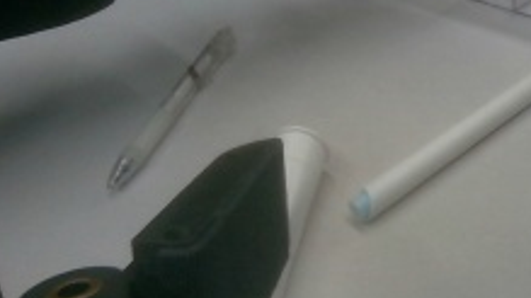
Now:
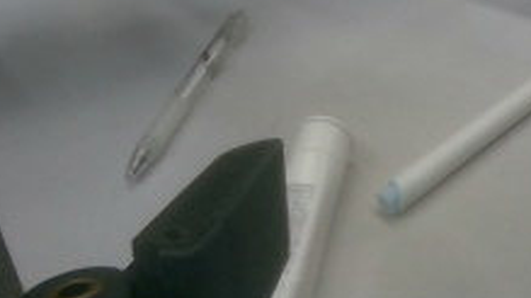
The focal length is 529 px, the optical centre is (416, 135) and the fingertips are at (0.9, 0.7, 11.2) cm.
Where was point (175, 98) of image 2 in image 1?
[159, 110]
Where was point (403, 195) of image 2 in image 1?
[374, 202]
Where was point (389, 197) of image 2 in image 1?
[360, 205]
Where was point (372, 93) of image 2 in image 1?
[349, 105]
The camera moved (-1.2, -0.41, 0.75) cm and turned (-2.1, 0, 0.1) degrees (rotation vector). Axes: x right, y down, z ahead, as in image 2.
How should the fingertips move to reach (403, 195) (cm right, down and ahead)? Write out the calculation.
Same point in image 1: (374, 202)
Lens distortion: small
Without the rotation = (374, 202) rotated by (2.1, 0, -0.1) degrees = (374, 182)
Disparity in x = 374 - 403 = -29 px
Pixels from centre = 374 - 416 = -42 px
Depth = (focal length · move right - pixels from centre · move ahead) / disparity = (529 · (-1.2) - (-42) · 0.75) / (-29) = (-634.8 - (-31.5)) / (-29) = -603.3 / (-29) = 20.8 cm
Right of the camera = (x - centre x) · depth / focal length = (403 - 416) · 20.8 / 529 = -0.5 cm
Down from the camera = (y - centre y) · depth / focal length = (195 - 135) · 20.8 / 529 = 2.4 cm
Offset = (right, down, depth) - fingertips = (-0.5, 2.4, 20.8) - (0.9, 0.7, 11.2) = (-1.4, 1.7, 9.6) cm
Between the fingers? no
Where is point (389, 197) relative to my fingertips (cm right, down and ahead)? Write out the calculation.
Same point in image 1: (360, 205)
Lens distortion: small
Without the rotation = (360, 205) rotated by (2.1, 0, -0.1) degrees = (360, 185)
Disparity in x = 360 - 389 = -29 px
Pixels from centre = 360 - 416 = -56 px
Depth = (focal length · move right - pixels from centre · move ahead) / disparity = (529 · (-1.2) - (-56) · 0.75) / (-29) = (-634.8 - (-42)) / (-29) = -592.8 / (-29) = 20.4 cm
Right of the camera = (x - centre x) · depth / focal length = (389 - 416) · 20.4 / 529 = -1.0 cm
Down from the camera = (y - centre y) · depth / focal length = (197 - 135) · 20.4 / 529 = 2.4 cm
Offset = (right, down, depth) - fingertips = (-1.0, 2.4, 20.4) - (0.9, 0.7, 11.2) = (-1.9, 1.7, 9.2) cm
Between the fingers? no
